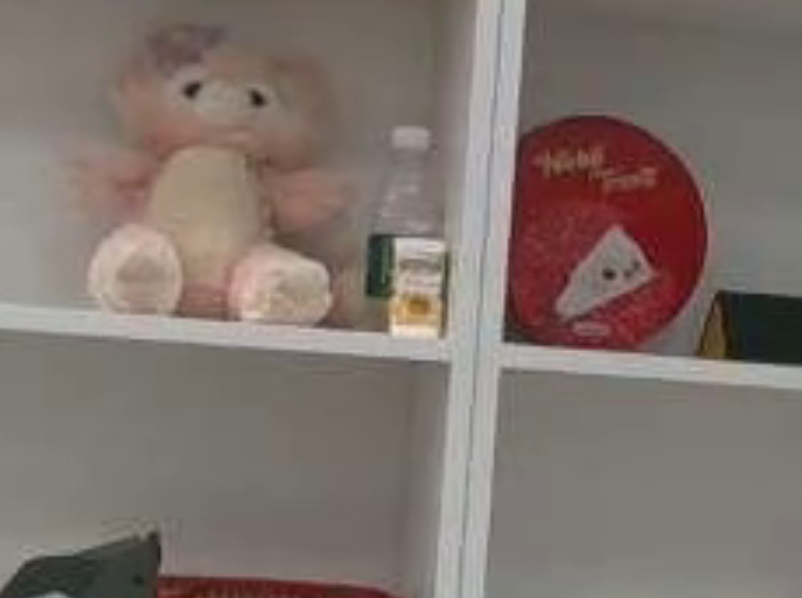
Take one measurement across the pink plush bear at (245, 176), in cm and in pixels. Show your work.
True size ≈ 22.6 cm
Edge pixels: (82, 165), (348, 183)
Size in the image = sqrt((348 - 82)^2 + (183 - 165)^2) = 267 px
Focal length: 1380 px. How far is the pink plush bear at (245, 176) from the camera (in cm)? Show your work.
Distance from the camera = focal length * true size / size in the image = 1380 * 22.6 / 267 = 116.8 cm
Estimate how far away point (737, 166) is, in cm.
135.7
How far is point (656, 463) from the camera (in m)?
1.326
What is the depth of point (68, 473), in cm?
124.7
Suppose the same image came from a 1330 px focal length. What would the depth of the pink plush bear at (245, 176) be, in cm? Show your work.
Distance from the camera = focal length * true size / size in the image = 1330 * 22.6 / 267 = 112.6 cm
